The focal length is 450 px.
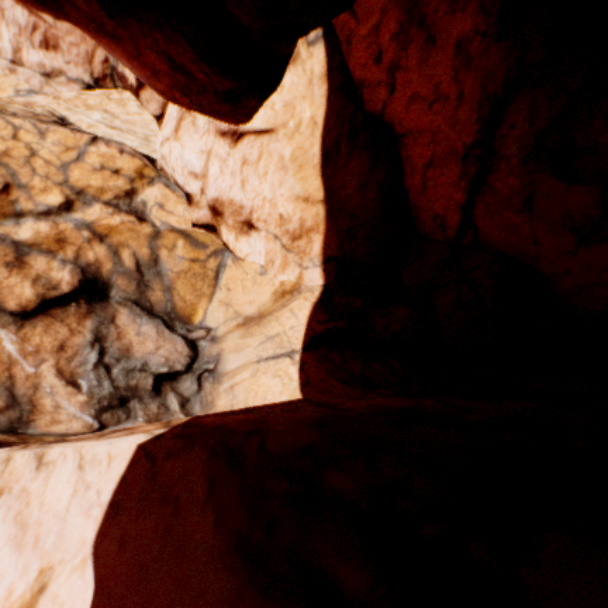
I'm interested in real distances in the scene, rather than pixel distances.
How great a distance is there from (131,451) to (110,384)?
344 inches

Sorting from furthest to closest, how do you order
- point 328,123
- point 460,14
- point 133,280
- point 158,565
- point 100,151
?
point 100,151 > point 133,280 > point 328,123 > point 460,14 > point 158,565

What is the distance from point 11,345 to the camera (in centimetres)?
1196

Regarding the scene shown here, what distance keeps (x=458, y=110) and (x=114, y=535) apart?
11.1 meters

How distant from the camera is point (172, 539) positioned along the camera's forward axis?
4.03 m

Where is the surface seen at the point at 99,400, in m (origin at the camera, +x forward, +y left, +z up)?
(12.58, 6.10, -2.86)

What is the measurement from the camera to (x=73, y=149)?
15.5 meters

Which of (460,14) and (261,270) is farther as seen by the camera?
(261,270)

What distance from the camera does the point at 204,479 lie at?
4339mm

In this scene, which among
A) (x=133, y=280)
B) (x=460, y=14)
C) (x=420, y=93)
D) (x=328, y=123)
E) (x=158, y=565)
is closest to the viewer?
(x=158, y=565)

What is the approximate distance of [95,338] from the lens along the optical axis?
13.4 metres

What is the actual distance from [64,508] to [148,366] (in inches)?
366

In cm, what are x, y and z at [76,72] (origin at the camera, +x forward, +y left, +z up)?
(2816, 1464, 1477)

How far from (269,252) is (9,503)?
1056cm

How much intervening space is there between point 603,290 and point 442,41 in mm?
6394

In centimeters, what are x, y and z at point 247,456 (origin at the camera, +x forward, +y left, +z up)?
(431, 58, -151)

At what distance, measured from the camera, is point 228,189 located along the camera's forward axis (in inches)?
585

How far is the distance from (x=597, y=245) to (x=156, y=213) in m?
12.7

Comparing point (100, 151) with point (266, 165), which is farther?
point (100, 151)

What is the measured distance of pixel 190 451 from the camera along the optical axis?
4717mm

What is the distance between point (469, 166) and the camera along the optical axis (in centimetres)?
1155

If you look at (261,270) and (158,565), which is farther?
(261,270)

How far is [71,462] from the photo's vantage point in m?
5.56
